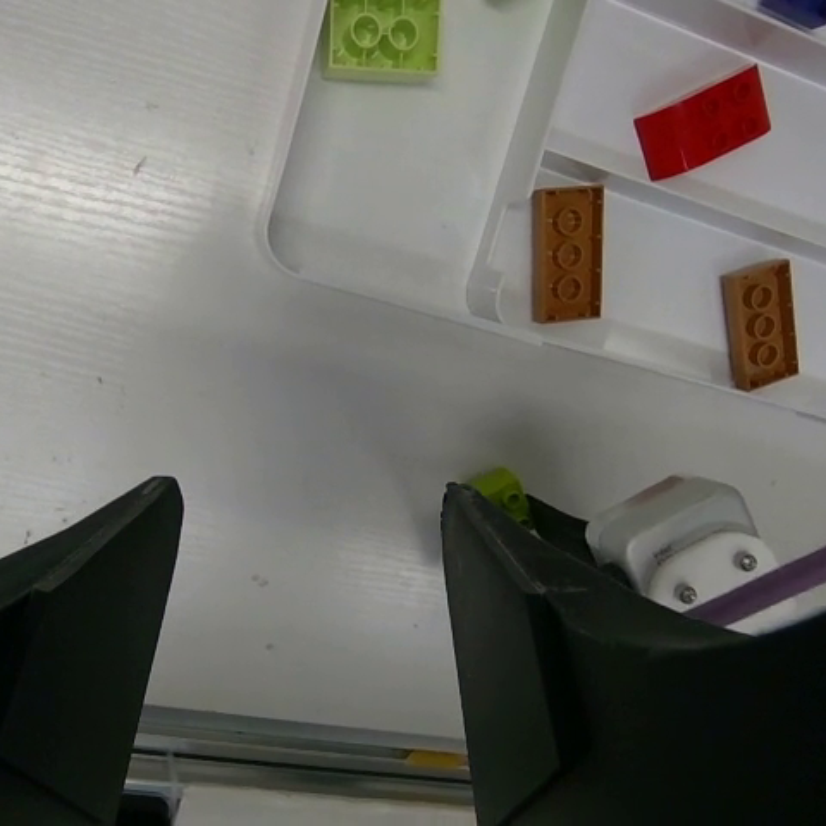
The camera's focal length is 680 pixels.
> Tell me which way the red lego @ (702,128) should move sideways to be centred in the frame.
left
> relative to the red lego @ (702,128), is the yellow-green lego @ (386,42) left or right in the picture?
left
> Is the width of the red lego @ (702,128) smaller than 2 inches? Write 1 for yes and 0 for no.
1
